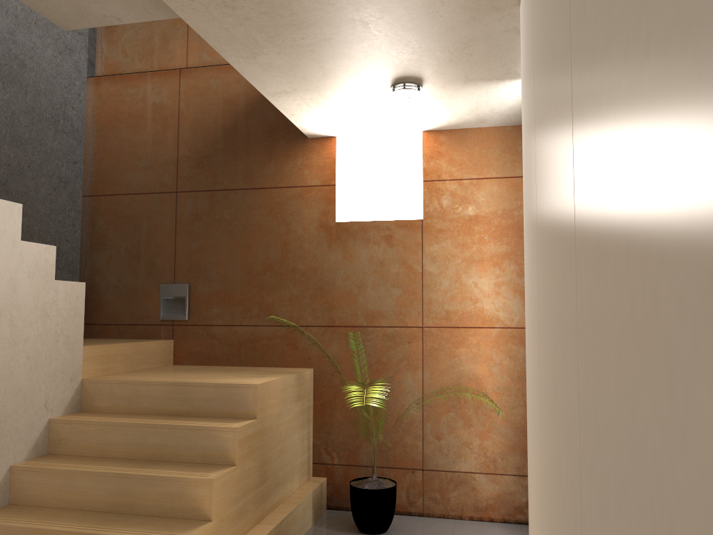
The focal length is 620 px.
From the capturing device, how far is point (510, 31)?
270cm

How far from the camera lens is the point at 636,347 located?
472 mm

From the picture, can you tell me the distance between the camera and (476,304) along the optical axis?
13.1 feet

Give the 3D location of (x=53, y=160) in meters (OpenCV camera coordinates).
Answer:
(-2.16, -0.76, 4.41)

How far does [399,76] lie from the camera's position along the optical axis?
321cm

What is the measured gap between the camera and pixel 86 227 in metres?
4.68

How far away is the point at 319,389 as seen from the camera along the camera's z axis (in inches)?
165

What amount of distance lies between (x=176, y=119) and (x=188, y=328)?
5.08ft

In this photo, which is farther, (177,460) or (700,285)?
(177,460)

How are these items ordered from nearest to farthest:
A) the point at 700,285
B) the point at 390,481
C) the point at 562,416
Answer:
1. the point at 700,285
2. the point at 562,416
3. the point at 390,481

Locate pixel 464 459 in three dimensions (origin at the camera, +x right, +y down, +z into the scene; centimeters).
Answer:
(69, 122, 393)

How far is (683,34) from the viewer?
0.34 m

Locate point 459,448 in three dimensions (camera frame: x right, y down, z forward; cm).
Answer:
(66, 115, 395)

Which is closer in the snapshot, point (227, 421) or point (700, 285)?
point (700, 285)

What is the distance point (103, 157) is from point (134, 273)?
3.05 ft

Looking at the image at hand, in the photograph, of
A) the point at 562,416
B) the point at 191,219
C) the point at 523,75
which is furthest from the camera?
the point at 191,219

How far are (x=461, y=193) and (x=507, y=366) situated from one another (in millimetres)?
1159

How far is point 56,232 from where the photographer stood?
4.43 metres

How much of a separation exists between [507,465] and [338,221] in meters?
1.95

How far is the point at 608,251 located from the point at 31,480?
3.10 m

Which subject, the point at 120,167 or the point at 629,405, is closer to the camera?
the point at 629,405

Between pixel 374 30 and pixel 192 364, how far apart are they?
8.96 feet

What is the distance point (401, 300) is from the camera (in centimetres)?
410
